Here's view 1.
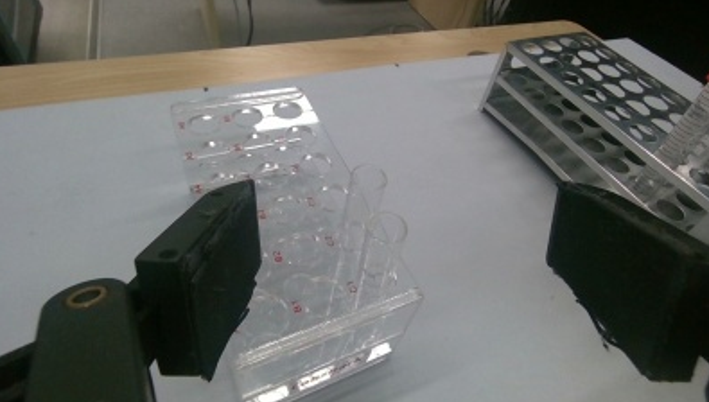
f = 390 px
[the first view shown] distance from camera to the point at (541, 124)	13.1 in
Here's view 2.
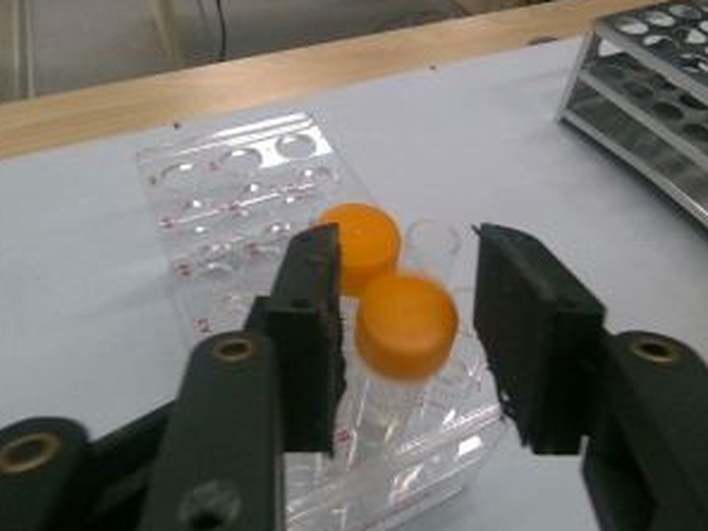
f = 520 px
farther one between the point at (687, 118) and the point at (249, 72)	The point at (249, 72)
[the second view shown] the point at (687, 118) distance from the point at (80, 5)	88.7 in
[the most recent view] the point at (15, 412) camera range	8.4 in
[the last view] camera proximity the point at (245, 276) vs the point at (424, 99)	The point at (245, 276)
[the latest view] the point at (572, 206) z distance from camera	12.2 in
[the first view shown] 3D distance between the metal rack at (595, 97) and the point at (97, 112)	15.6 in
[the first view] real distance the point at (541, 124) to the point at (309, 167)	9.1 in
